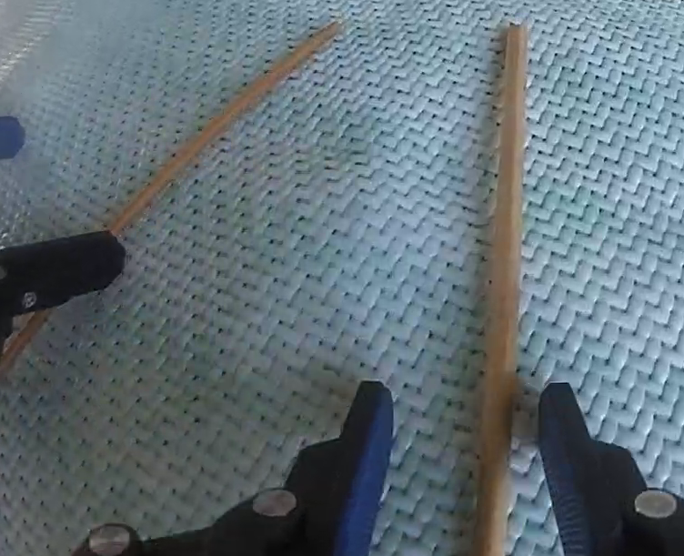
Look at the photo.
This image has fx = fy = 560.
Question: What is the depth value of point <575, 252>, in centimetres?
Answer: 13.8 cm

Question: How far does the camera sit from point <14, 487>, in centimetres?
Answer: 14.2 cm

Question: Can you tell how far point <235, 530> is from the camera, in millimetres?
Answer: 77 mm

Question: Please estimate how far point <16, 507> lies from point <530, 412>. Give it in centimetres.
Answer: 15.1 cm

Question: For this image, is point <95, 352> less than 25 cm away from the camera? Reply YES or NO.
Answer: YES

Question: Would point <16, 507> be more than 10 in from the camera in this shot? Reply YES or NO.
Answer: NO

